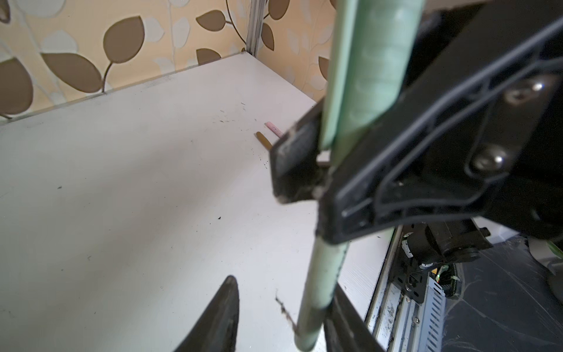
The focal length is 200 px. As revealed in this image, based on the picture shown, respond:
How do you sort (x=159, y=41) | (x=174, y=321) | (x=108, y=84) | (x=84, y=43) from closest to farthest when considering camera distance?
(x=174, y=321), (x=84, y=43), (x=108, y=84), (x=159, y=41)

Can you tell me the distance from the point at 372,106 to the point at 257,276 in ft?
1.093

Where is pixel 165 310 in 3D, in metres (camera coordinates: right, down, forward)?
(-0.161, 0.176, 0.272)

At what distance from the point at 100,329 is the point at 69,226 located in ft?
0.498

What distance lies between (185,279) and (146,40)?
0.530m

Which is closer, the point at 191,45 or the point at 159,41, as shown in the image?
the point at 159,41

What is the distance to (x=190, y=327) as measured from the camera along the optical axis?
0.269 m

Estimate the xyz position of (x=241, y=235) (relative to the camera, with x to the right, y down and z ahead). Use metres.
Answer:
(-0.072, 0.103, 0.356)

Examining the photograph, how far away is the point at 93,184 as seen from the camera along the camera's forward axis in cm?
33.8

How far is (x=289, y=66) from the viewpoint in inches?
28.75

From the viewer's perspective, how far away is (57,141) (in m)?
0.364

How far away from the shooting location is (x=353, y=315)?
6.9 cm

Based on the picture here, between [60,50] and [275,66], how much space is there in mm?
587

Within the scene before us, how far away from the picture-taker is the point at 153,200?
0.350m

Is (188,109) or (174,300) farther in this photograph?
(188,109)

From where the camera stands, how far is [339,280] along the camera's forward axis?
357 mm

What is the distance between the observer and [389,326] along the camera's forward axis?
33.4 cm
